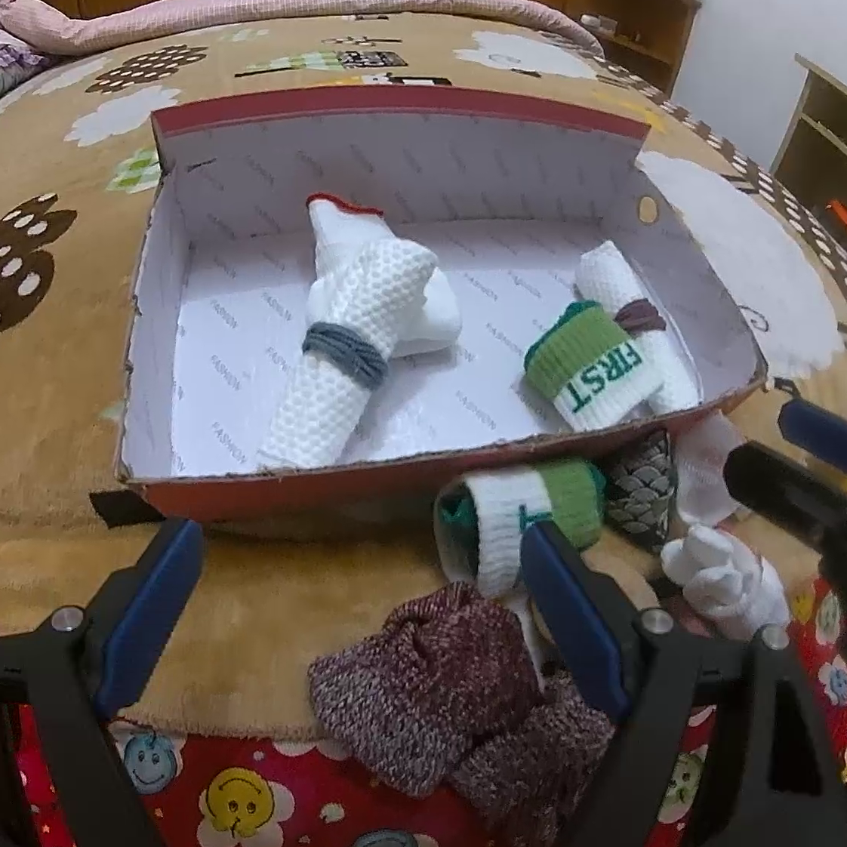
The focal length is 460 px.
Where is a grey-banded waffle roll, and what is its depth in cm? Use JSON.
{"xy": [340, 352], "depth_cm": 16.2}
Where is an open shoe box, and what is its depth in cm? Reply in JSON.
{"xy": [529, 156], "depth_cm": 22.3}
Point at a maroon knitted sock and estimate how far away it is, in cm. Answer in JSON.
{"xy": [429, 683], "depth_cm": 11.5}
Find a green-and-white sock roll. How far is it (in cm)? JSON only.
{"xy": [515, 511], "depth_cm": 13.9}
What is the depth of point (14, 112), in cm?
54.8
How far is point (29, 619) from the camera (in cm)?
14.2
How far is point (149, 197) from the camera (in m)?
0.297
